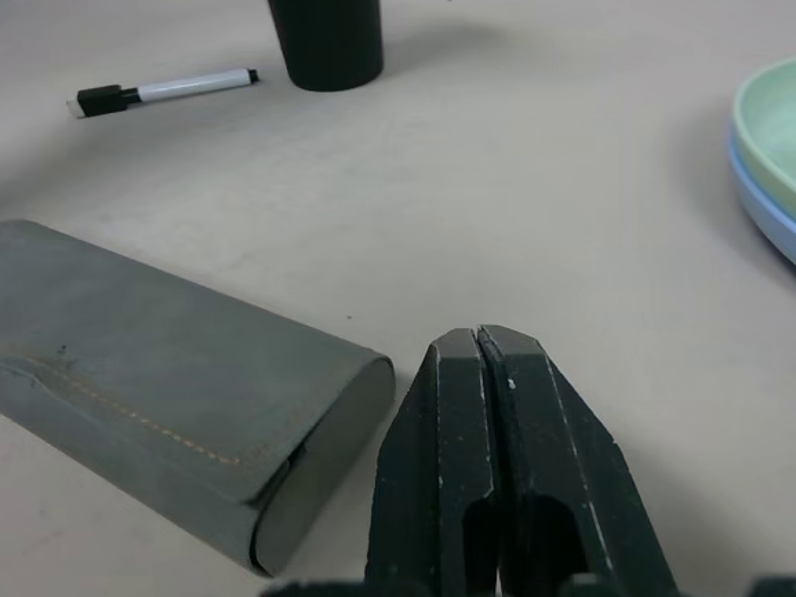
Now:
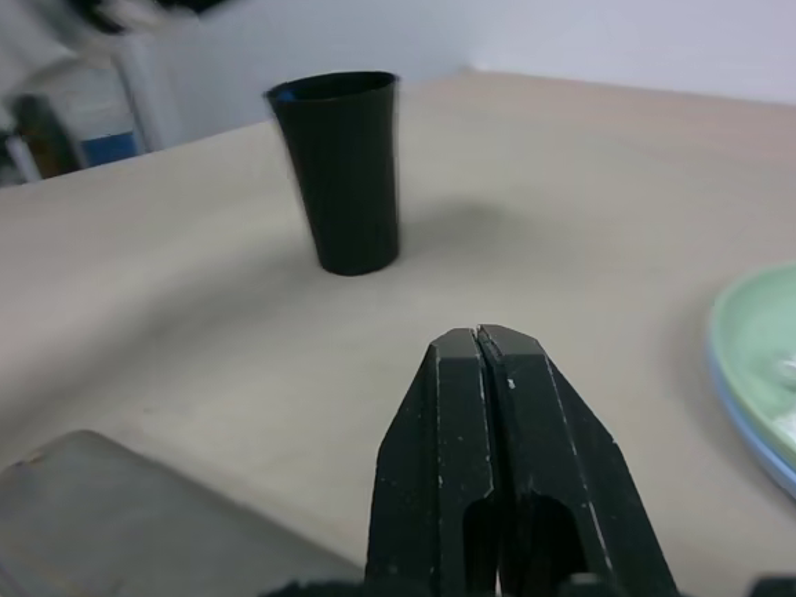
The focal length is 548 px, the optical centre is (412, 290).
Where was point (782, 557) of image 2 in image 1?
[794, 329]
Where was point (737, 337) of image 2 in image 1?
[758, 124]
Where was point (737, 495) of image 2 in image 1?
[748, 277]
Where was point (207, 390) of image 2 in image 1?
[168, 197]
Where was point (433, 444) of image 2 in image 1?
on the gripper
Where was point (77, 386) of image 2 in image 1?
[23, 199]
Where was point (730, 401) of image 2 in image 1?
[751, 174]
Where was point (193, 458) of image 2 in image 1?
[154, 257]
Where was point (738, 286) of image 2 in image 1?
[765, 66]
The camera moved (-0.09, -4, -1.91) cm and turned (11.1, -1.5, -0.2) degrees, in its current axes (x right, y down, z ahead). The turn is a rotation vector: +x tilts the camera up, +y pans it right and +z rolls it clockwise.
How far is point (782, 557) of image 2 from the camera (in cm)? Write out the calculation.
Match in image 1: (794, 329)
Lens distortion: small
With the camera's turn undone = (794, 329) rotated by (-11.1, 1.5, 0.2) degrees = (829, 442)
Shift in y = 442 - 557 = -115 px
Pixels from centre = 442 - 290 = 152 px
Depth = (focal length * move down - pixels from centre * move ahead) / shift = (548 * (-4) - 152 * (-1.91)) / (-115) = (-2192 - (-290.32)) / (-115) = -1901.68 / (-115) = 16.5 cm
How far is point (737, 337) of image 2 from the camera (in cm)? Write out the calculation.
Match in image 1: (758, 124)
Lens distortion: small
With the camera's turn undone = (758, 124) rotated by (-11.1, 1.5, 0.2) degrees = (765, 234)
Shift in y = 234 - 337 = -103 px
Pixels from centre = 234 - 290 = -56 px
Depth = (focal length * move down - pixels from centre * move ahead) / shift = (548 * (-4) - (-56) * (-1.91)) / (-103) = (-2192 - 106.96) / (-103) = -2298.96 / (-103) = 22.3 cm
